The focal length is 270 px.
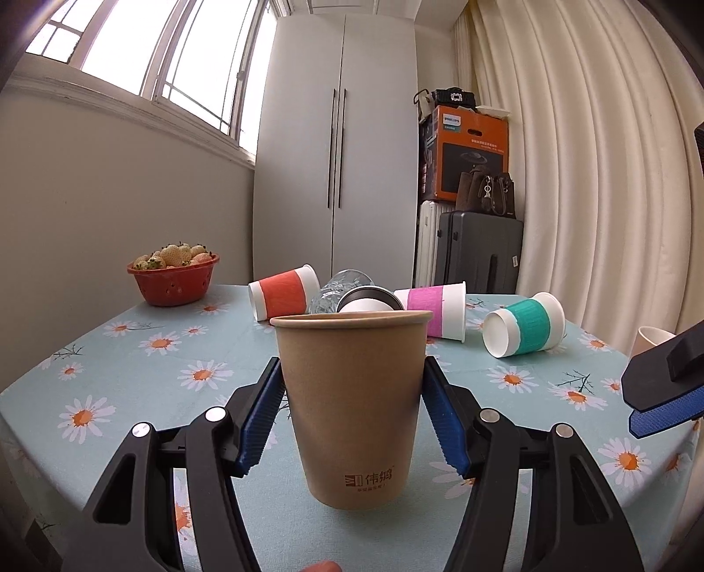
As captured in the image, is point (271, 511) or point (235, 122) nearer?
point (271, 511)

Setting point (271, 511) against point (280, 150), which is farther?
point (280, 150)

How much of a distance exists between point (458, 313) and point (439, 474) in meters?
0.19

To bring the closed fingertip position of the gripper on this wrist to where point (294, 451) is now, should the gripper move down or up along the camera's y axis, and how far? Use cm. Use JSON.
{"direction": "down", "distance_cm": 6.6}

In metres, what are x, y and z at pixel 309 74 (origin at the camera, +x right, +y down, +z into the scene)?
(-0.279, -1.398, 1.288)

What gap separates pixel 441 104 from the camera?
1.14 meters

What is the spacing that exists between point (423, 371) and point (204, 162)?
48.34 inches

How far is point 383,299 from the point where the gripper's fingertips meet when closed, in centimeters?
13.7

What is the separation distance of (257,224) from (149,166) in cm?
95.7

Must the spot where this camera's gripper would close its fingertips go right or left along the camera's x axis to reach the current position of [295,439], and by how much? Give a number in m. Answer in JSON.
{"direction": "left", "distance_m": 0.039}

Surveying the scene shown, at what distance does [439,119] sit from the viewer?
1.15m

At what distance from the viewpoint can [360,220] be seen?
1564mm

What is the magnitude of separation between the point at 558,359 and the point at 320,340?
0.33m

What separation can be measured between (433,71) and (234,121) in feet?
4.50

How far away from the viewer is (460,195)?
119.5 cm

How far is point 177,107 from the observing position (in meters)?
0.64

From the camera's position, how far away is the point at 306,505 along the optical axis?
0.11 m

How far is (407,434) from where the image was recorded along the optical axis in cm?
10.0

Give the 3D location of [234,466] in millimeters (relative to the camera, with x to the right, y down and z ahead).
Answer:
(-33, 48, 60)

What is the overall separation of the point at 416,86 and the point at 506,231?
109.9cm

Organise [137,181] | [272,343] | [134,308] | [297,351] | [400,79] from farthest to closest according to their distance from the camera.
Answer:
[400,79] → [137,181] → [134,308] → [272,343] → [297,351]

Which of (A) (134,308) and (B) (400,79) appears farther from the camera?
(B) (400,79)

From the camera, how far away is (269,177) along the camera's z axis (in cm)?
148.1

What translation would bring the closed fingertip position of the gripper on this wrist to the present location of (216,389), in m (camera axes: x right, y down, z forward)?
(-0.118, 0.047, 0.074)

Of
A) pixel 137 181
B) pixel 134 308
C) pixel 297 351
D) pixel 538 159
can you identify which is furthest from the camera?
pixel 538 159

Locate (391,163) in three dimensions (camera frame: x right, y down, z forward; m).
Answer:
(0.227, -0.782, 1.473)

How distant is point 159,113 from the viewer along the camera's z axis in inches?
21.84
